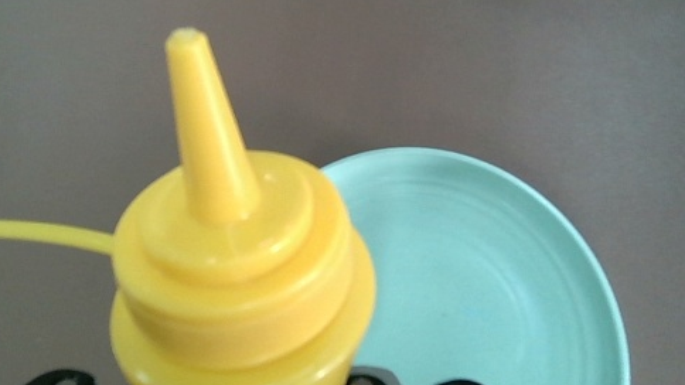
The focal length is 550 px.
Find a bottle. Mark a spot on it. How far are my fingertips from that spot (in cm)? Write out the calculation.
Where the fingertips would meet: at (291, 346), depth: about 16.4 cm
Bottle: at (244, 303), depth: about 7.7 cm
Ahead = object depth - fingertip depth = 7.7 - 16.4 = -8.7 cm
Right of the fingertips: about -0.1 cm
Down from the fingertips: about -3.8 cm
Distance = sqrt(ahead^2 + right^2 + down^2) = sqrt((-8.7)^2 + (-0.1)^2 + (-3.8)^2) = 9.5 cm
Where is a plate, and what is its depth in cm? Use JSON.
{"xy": [496, 296], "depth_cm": 27.7}
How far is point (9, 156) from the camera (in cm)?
39.5
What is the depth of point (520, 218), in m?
0.273
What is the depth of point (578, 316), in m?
0.259
